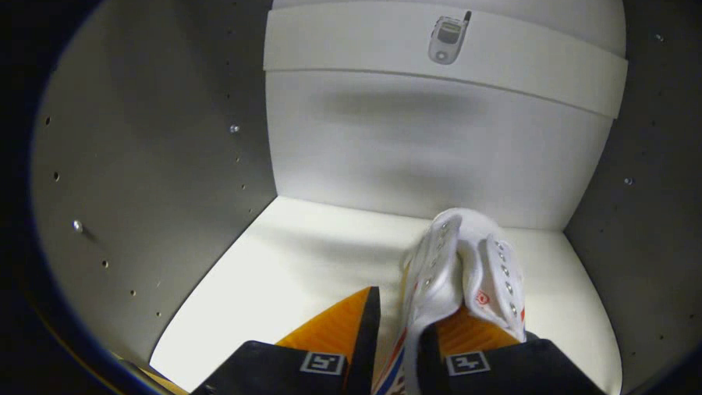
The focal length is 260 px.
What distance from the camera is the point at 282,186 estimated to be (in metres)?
0.299

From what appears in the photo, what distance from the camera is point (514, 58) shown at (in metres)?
0.143

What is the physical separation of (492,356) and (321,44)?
26.2 cm

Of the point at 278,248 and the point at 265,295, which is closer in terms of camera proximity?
the point at 265,295

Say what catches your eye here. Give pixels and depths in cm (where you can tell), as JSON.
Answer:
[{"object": "white shoe cabinet", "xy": [157, 148]}, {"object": "white cross rail", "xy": [367, 42], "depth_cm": 17.7}]

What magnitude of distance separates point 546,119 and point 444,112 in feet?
0.309

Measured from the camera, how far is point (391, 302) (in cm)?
17.5

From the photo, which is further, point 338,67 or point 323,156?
point 323,156

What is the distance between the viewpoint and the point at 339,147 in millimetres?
246

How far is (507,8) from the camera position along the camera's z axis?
0.118m

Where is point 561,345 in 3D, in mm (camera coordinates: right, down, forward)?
(142, 133, 107)

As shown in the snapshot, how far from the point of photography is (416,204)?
259mm

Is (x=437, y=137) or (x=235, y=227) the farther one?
(x=235, y=227)

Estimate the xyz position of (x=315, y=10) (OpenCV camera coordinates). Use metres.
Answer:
(-0.045, -0.187, 0.169)

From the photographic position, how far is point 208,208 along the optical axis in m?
0.198

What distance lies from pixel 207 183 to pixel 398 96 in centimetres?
18.4

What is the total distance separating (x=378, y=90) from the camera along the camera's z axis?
0.200 m

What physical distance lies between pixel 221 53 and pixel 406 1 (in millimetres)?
158
